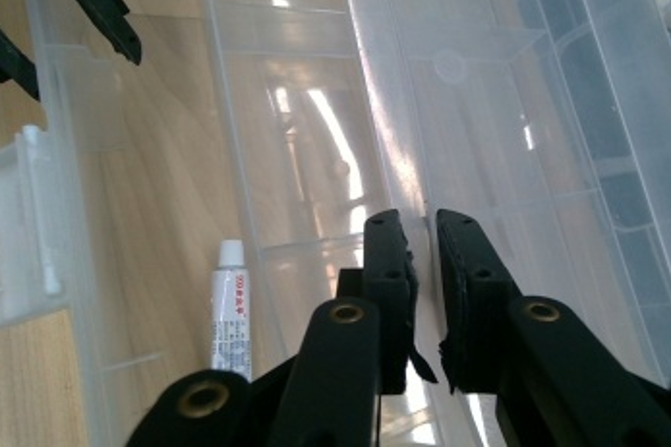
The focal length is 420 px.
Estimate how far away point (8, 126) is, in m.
0.229
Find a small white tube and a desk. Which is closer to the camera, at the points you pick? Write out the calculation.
Small white tube: pixel (233, 318), depth ≈ 23.4 cm
Desk: pixel (12, 368), depth ≈ 20.6 cm
Comparison: 20.6 < 23.4
Closer to the camera: desk
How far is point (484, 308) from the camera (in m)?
0.075
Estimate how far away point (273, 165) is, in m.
0.273
